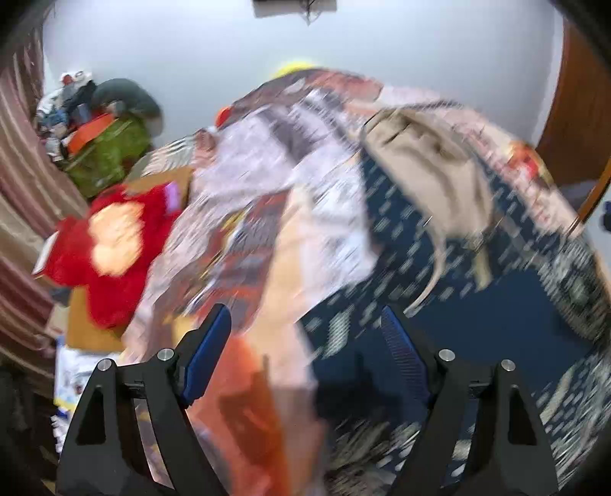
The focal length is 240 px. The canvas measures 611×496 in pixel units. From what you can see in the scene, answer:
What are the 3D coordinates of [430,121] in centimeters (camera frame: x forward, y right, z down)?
(30.3, 20.0, -20.0)

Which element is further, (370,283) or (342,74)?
(342,74)

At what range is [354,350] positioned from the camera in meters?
0.224

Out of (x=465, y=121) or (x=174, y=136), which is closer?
(x=465, y=121)

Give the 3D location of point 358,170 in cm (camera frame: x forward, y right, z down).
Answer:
(33.2, 7.7, -11.2)

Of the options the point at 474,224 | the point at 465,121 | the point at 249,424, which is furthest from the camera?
the point at 465,121

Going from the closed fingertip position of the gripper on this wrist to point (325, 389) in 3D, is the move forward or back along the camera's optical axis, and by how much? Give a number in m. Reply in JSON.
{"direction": "forward", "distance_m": 0.074}

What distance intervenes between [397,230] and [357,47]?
1263 millimetres

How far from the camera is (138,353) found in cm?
18.8

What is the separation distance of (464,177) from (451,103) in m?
0.409

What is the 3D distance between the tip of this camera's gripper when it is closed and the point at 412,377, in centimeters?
7.3

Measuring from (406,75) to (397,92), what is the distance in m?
0.901

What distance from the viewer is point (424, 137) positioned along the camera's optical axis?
0.304 meters

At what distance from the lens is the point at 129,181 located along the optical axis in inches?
25.39

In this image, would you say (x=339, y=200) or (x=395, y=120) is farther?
(x=395, y=120)

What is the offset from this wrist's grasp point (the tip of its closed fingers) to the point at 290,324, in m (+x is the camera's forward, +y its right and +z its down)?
(0.121, -0.018, 0.053)

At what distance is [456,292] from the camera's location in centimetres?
22.3

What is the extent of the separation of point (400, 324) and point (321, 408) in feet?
0.572

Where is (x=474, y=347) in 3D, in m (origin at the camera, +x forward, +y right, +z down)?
(0.185, 0.179, 0.109)

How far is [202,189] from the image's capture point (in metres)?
0.361

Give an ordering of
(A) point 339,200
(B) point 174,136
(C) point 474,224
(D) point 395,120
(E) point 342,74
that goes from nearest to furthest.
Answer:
(C) point 474,224 → (A) point 339,200 → (D) point 395,120 → (E) point 342,74 → (B) point 174,136

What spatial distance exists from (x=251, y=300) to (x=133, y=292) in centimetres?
21.8

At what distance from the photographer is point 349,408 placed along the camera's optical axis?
18.9 cm

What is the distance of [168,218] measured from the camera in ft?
1.286

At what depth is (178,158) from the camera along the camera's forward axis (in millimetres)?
678

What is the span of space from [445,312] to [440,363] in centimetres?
18.9

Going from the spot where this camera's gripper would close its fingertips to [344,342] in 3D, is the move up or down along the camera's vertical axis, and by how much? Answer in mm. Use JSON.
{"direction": "down", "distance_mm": 68}
